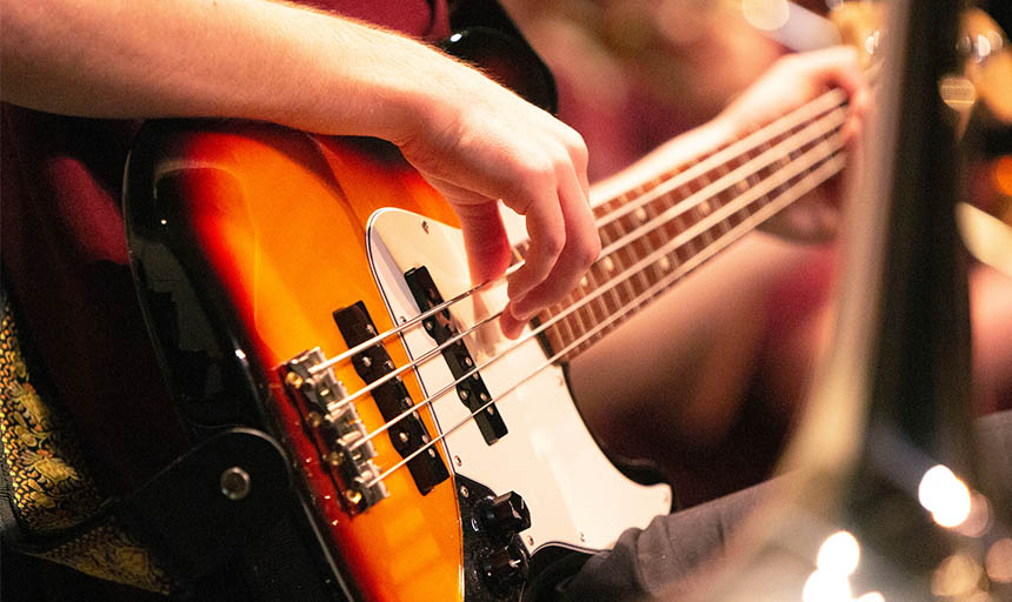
- What's the straight distance from the fret wire at (621, 258) over to the fretboard at (691, 220)? Answer in metres. Leave out the unit.
= 0.070
- From this photo, how wide is the fretboard? Answer in metres. Leave out the unit.
= 0.052
- Can you tell me which is farther away, the fret wire at (621, 258) or the white pickguard?
= fret wire
- Can you tell how far the fretboard is from the camera? Answer in metres. Leave out the unit.
= 0.646
